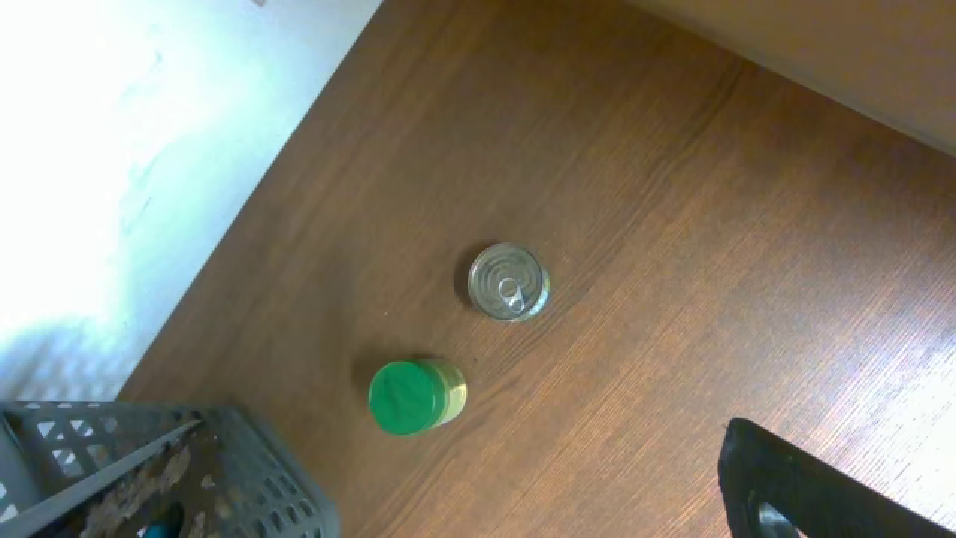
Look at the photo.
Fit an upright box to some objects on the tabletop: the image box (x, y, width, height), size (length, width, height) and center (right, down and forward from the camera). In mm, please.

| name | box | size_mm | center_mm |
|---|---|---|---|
| green-lidded jar | [369, 359, 97, 77] | [69, 62, 85] | [-50, 119, 465] |

